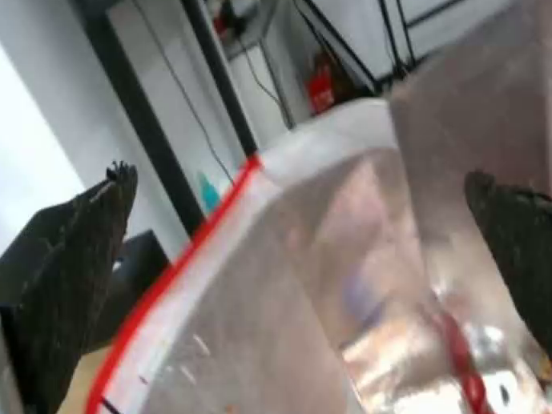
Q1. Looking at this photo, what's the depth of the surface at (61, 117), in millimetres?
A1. It's about 748 mm away.

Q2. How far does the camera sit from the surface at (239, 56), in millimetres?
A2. The depth is 1742 mm.

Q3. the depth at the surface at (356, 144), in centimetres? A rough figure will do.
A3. 26 cm from the camera.

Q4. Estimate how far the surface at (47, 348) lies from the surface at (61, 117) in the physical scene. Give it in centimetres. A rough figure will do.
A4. They're about 79 cm apart.

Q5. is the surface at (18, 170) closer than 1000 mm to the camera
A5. Yes

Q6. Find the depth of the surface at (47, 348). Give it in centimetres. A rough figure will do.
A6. Roughly 8 cm.

